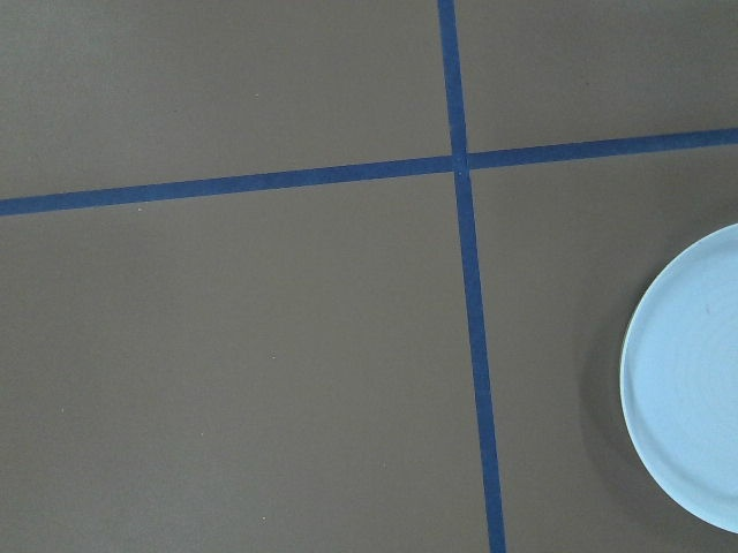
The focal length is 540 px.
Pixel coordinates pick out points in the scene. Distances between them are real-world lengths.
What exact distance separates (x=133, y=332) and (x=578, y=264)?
0.931 ft

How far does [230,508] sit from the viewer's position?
34.4 cm

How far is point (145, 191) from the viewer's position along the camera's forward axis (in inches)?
13.56

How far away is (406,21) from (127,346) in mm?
270

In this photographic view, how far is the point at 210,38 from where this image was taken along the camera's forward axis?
34.2 centimetres

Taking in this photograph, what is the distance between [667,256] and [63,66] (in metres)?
0.399

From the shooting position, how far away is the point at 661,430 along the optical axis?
1.094ft

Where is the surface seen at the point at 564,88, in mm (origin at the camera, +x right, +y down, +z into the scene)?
(122, -124, 338)

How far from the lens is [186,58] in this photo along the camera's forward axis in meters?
0.343

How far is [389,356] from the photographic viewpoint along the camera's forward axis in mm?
342

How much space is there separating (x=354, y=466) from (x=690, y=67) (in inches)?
12.79

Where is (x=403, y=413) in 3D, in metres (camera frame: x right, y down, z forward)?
(0.022, 0.080, 0.342)

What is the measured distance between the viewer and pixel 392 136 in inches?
13.40

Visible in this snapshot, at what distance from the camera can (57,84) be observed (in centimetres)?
34.5

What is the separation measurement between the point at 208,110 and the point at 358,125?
9.5cm

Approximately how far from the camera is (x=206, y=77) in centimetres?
34.2

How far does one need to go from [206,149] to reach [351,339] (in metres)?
0.151

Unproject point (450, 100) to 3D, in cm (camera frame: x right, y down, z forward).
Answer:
(5.1, -11.6, 33.9)
